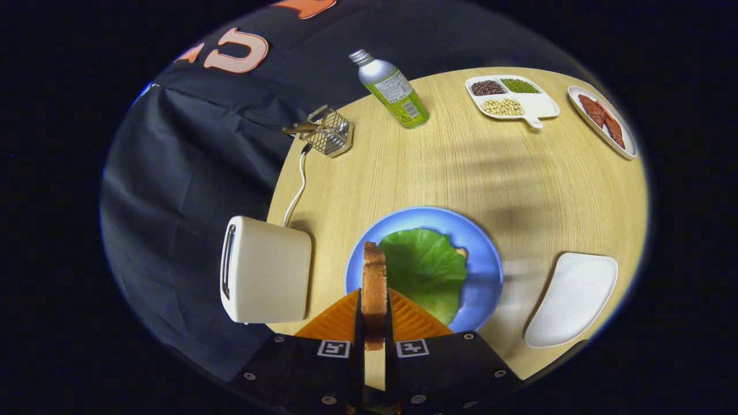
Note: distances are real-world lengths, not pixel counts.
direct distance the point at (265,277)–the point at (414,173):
31.5 cm
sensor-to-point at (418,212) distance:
23.1 cm
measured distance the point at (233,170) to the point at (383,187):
87.6 cm
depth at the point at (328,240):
35.5 cm
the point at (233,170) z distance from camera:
74.6 cm
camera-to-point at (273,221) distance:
53.1 cm
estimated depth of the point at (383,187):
31.8 cm
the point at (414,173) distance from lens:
28.9 cm
